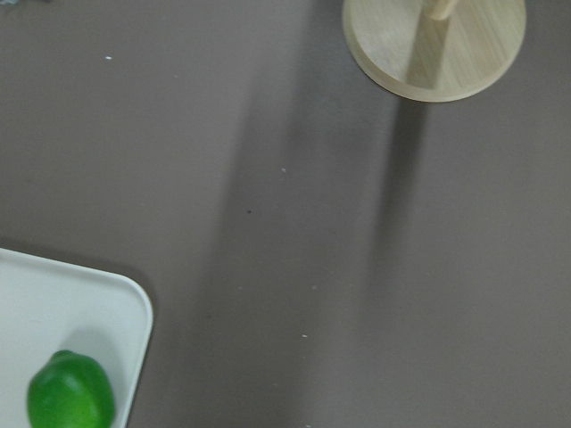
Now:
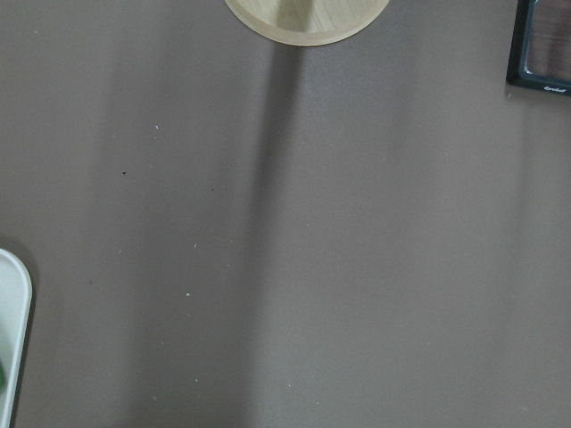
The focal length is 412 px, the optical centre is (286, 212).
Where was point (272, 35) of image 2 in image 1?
[399, 91]
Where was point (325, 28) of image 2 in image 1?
[451, 87]
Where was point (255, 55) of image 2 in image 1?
[380, 108]
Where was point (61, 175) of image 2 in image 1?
[188, 210]
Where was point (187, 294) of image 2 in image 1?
[303, 336]
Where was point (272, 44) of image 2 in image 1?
[398, 99]
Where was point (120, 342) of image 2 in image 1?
[234, 381]
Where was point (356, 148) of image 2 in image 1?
[477, 202]
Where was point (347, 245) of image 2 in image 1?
[467, 298]
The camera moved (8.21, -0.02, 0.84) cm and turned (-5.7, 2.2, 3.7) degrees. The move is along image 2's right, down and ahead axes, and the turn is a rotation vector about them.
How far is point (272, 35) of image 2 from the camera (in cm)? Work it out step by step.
Same point in image 1: (399, 91)
Lens distortion: small
Corrected for the turn = (399, 91) rotated by (5.7, -2.2, -3.7) degrees = (376, 40)
Shift in x = 376 - 272 = 104 px
Pixels from centre = 376 - 286 = 90 px
Depth = (focal length · move right - pixels from centre · move ahead) / shift = (412 · 8.21 - 90 · 0.84) / 104 = (3382.52 - 75.6) / 104 = 3306.92 / 104 = 31.8 cm
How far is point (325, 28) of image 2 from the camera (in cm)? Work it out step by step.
Same point in image 1: (451, 87)
Lens distortion: small
Corrected for the turn = (451, 87) rotated by (5.7, -2.2, -3.7) degrees = (429, 33)
Shift in x = 429 - 325 = 104 px
Pixels from centre = 429 - 286 = 143 px
Depth = (focal length · move right - pixels from centre · move ahead) / shift = (412 · 8.21 - 143 · 0.84) / 104 = (3382.52 - 120.12) / 104 = 3262.4 / 104 = 31.4 cm
